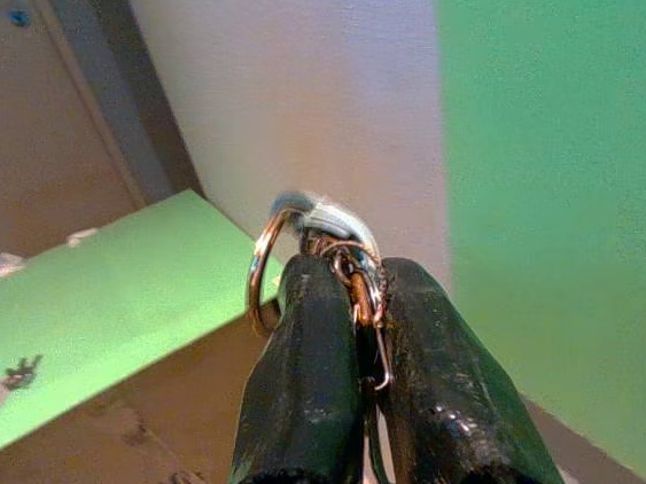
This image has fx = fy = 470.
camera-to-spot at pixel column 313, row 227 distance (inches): 4.2
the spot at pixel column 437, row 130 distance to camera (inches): 9.2
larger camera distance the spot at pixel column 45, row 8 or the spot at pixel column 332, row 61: spot at pixel column 45, row 8
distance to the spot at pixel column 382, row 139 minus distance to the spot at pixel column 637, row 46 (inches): 5.9
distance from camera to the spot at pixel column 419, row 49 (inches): 8.7
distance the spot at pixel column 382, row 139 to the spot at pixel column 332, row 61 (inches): 2.5
